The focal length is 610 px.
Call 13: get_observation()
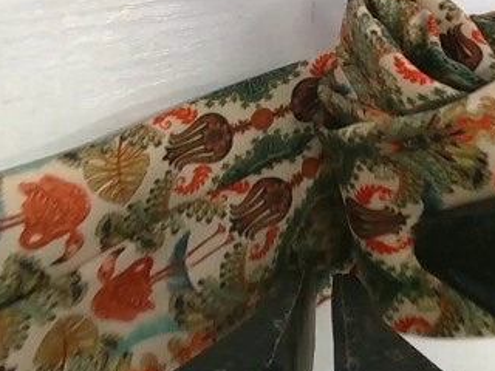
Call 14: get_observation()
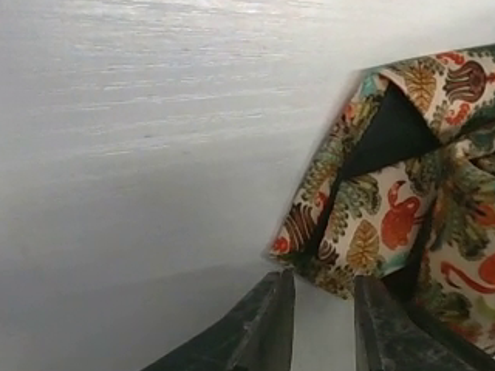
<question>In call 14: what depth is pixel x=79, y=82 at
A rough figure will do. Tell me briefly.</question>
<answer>Depth: 0.12 metres.</answer>
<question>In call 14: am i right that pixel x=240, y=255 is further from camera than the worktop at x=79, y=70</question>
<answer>yep</answer>
